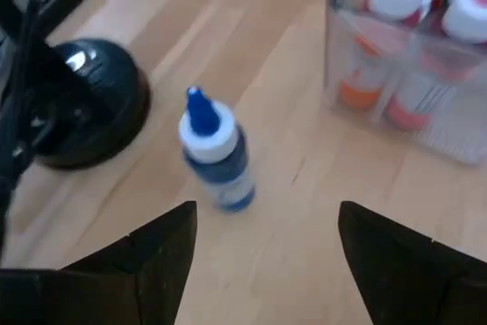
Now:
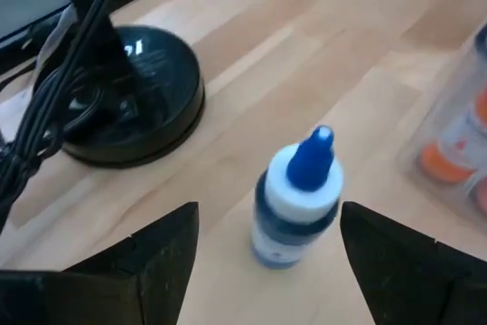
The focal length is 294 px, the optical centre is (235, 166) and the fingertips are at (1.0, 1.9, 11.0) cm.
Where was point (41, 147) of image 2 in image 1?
[16, 163]
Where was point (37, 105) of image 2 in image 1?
[3, 130]
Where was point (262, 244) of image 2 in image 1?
[216, 192]
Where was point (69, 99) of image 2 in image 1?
[30, 118]
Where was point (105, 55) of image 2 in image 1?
[50, 73]
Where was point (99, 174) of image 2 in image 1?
[76, 174]
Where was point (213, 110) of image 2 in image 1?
[159, 97]
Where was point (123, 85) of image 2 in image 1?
[73, 95]
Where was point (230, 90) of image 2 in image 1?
[171, 75]
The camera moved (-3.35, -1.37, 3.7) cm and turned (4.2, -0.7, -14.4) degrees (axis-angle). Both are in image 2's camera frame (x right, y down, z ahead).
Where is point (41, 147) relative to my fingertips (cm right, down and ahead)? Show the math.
In image 1: (16, 163)
Lens distortion: small
With the camera's turn undone = (16, 163) rotated by (-4.2, 0.7, 14.4) degrees = (27, 131)
Parallax in y = 131 − 147 = -16 px
Pixels from centre = 131 − 166 = -35 px
Depth = (focal length × move down − pixels from centre × move ahead) ÷ parallax = (294 × (-1.37) − (-35) × 3.7) ÷ (-16) = (-402.78 − (-129.5)) ÷ (-16) = -273.28 ÷ (-16) = 17.1 cm
Right of the camera ≈ -11.5 cm
Down from the camera ≈ -1.1 cm
From the fingertips = (right, down, depth) − fingertips = (-11.5, -1.1, 17.1) − (1.0, 1.9, 11.0) = (-12.5, -3.0, 6.1) cm
Between the fingers? no
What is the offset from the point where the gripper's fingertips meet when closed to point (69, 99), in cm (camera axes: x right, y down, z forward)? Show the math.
In image 1: (30, 118)
Lens distortion: small, but the parallax is too slight for a reliable depth
Depth ≈ 19.1 cm
Right of the camera ≈ -11.0 cm
Down from the camera ≈ -4.4 cm
From the fingertips = (right, down, depth) − fingertips = (-11.0, -4.4, 19.1) − (1.0, 1.9, 11.0) = (-12.0, -6.3, 8.1) cm
Between the fingers? no
